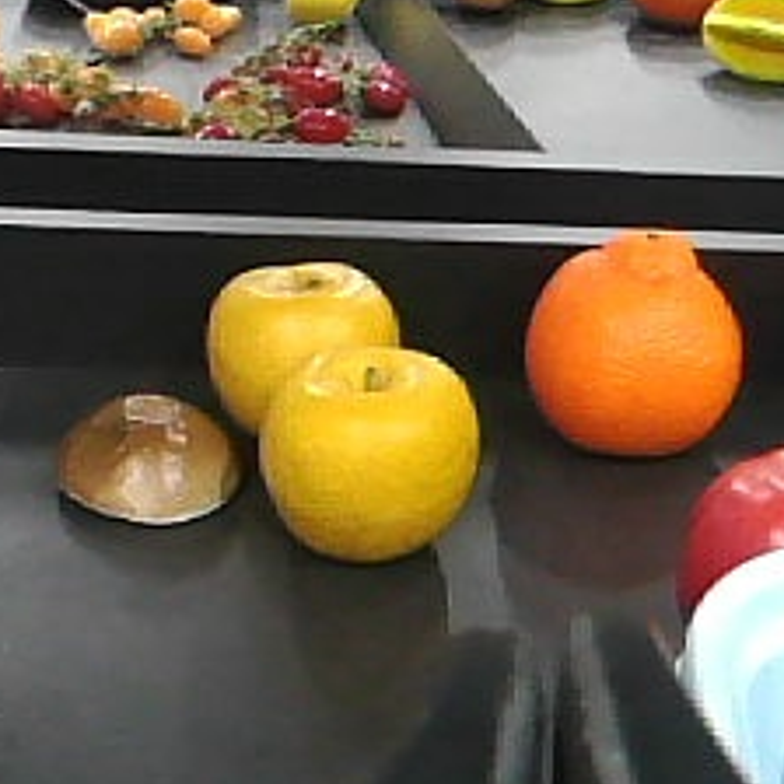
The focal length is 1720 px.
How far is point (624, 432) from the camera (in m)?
0.737
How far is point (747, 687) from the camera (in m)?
0.352
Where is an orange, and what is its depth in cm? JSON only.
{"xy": [635, 355], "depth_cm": 72.5}
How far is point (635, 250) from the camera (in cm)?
74.7
